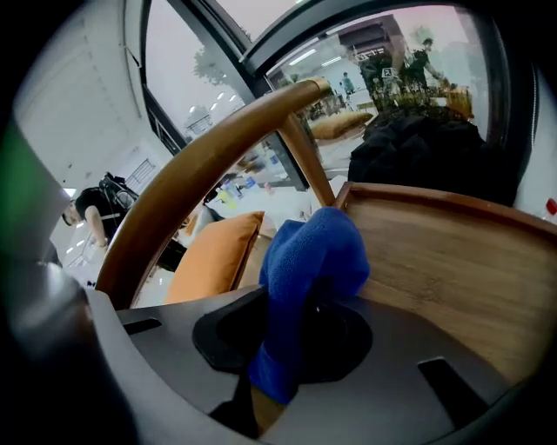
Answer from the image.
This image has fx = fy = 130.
shallower of the handle at (201, 165) and point (306, 246) = the handle at (201, 165)
Euclidean distance the cloth at (312, 253) to point (340, 242) = 2cm
lens-to-point (270, 221) distance = 61cm
the cloth at (312, 253) camera range = 8cm
which nearer point (350, 165) or point (265, 102) = point (265, 102)
point (302, 295) to the handle at (201, 165) straight line = 10cm
